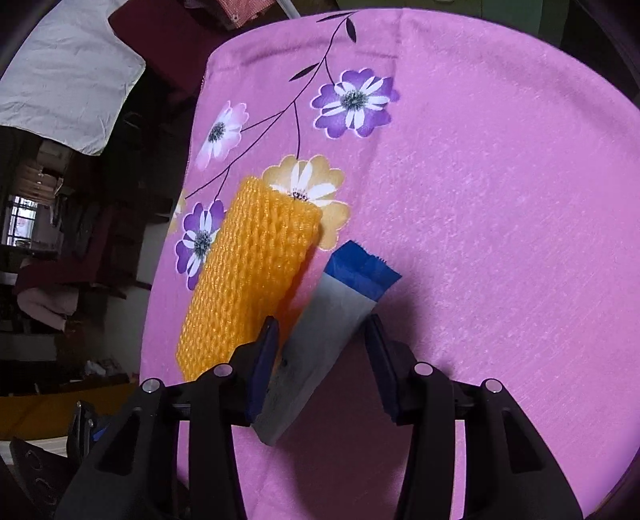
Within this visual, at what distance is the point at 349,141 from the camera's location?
14.0 centimetres

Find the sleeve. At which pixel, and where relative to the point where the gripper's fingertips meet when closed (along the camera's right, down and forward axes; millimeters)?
[248, 280], offset (-37, -28, -3)

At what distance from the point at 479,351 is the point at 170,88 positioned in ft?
3.856

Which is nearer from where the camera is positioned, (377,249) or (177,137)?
(377,249)

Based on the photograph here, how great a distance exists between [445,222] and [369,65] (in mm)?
130

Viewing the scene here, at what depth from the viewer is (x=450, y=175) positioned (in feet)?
0.374

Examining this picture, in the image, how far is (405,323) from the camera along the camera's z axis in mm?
118

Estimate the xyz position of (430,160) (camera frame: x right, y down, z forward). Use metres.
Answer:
(0.063, -0.058, 0.119)

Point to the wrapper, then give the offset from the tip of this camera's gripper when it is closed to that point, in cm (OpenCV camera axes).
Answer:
(331, 315), offset (0.5, -1.4, -2.4)

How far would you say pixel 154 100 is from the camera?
29.01 inches

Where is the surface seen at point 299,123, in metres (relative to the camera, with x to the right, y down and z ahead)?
(-0.013, -0.100, 0.156)

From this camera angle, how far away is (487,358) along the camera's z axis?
0.098m

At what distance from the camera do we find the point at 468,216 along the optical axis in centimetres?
10.9

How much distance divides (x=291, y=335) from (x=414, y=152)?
120 millimetres

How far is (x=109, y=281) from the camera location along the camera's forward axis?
50.34 inches

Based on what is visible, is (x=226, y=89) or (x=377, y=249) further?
(x=226, y=89)

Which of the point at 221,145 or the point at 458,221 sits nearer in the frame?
the point at 458,221

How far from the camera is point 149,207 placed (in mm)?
1251

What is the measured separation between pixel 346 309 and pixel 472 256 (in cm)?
7.0
